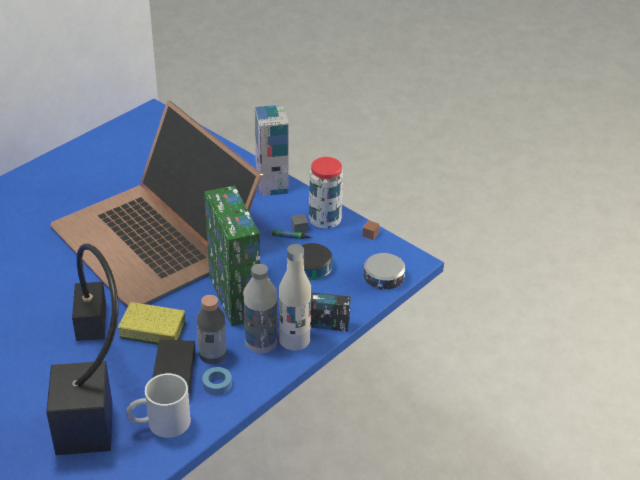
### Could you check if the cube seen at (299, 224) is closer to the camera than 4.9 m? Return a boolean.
True

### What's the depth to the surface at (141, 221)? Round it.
2.3 m

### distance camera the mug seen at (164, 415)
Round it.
1.8 m

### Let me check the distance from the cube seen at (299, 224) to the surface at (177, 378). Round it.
0.5 m

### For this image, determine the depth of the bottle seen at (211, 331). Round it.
2.0 m

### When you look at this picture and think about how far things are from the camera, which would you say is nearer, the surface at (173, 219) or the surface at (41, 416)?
The surface at (41, 416)

